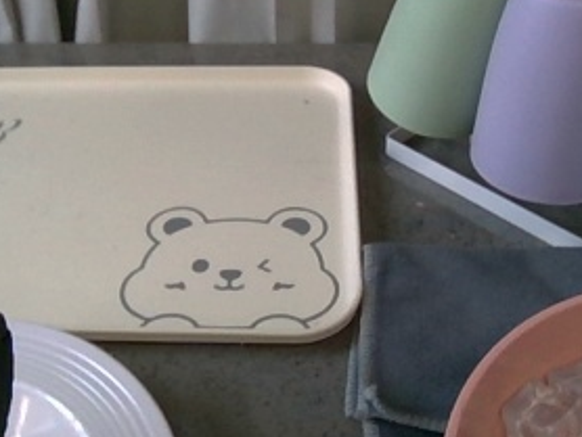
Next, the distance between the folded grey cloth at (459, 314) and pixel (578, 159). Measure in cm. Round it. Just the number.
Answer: 9
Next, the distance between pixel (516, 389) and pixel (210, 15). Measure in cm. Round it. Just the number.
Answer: 45
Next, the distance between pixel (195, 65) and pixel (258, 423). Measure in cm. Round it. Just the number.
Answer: 34
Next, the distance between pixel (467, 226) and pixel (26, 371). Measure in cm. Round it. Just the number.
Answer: 25
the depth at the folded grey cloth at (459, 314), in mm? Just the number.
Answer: 409
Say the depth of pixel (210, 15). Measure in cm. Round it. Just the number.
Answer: 66
